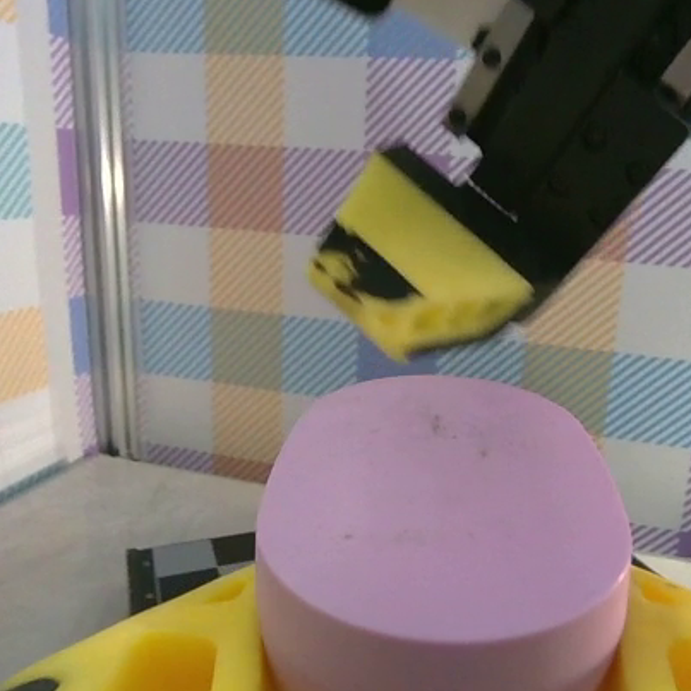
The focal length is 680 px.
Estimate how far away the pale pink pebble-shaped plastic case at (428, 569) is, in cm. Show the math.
Physical size ≈ 3.4 cm
Endpoints: (258, 569), (628, 569)
Apparent size = 628 - 258 = 370 px
Distance = focal length · physical size / apparent size = 680 · 3.4 / 370 = 6.2 cm
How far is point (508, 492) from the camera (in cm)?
6.9
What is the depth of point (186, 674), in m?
0.069
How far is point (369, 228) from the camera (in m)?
0.157
